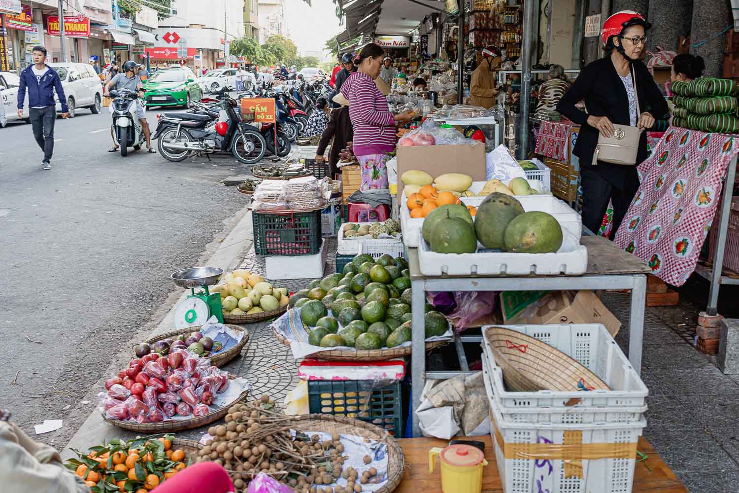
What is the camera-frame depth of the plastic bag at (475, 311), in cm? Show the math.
Edges: (448, 316), (492, 315)
Physical size parallel to the image plane ≈ 23.2 cm
Apparent size = √((492 − 448)² + (316 − 315)²) = 44 px
Focal length ≈ 670 px
Depth = focal length × physical size / apparent size = 670 × 23.2 / 44 = 353.3 cm
